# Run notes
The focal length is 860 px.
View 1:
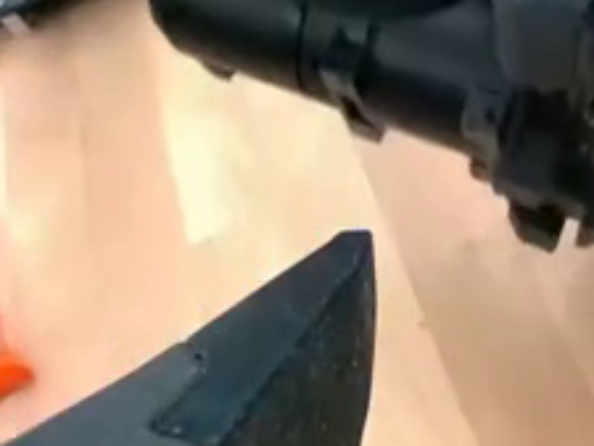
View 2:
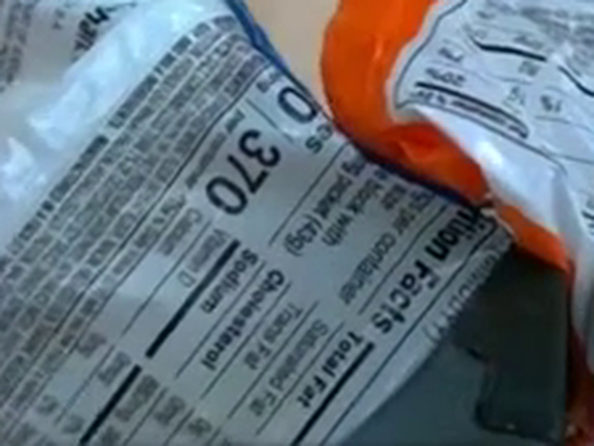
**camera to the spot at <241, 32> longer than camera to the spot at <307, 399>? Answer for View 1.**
yes

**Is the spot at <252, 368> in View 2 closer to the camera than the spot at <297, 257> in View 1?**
yes

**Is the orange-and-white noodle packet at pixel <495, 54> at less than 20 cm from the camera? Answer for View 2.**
yes

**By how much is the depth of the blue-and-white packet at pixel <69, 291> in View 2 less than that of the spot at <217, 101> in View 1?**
38.8 cm

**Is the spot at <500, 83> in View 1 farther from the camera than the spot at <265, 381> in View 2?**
yes

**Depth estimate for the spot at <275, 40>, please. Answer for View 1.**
~25.3 cm

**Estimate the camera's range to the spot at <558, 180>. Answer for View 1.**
~25.7 cm

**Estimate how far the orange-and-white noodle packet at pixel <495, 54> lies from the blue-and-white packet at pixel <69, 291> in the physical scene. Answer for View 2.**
~5.9 cm

